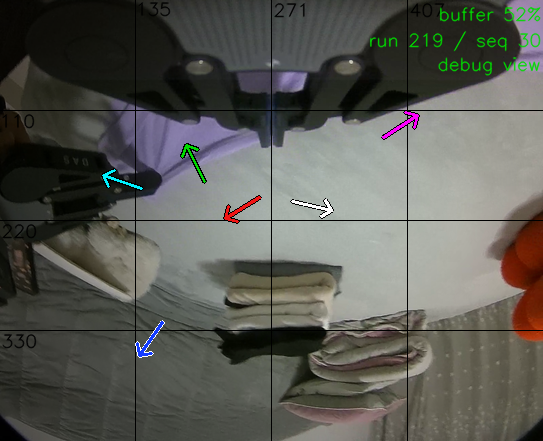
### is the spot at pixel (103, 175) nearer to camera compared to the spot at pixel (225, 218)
Yes

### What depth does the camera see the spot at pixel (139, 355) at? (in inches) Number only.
21.7

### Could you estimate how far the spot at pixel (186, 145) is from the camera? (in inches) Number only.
8.8

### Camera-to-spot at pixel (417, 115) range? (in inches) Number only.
7.2

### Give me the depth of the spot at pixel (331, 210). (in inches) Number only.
12.1

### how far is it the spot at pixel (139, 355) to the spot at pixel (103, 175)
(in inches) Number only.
25.8

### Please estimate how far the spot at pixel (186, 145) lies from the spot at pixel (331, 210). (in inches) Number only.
7.3

